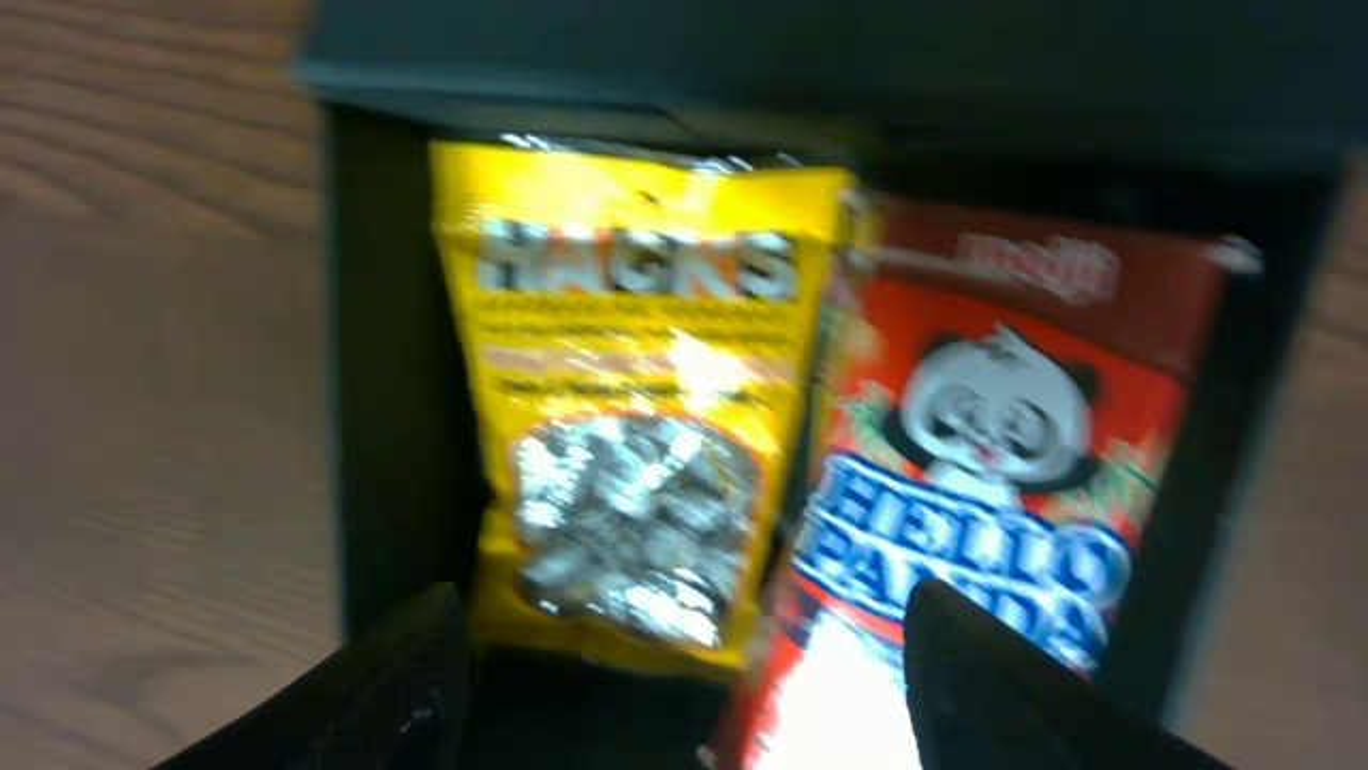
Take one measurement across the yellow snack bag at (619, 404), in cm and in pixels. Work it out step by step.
Real size ≈ 15.3 cm
Edges: (597, 659), (641, 159)
Size in pixels = √((641 - 597)² + (659 - 159)²) = 502 px
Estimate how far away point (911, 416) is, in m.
0.127
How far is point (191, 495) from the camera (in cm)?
28.3
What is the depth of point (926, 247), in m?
0.129
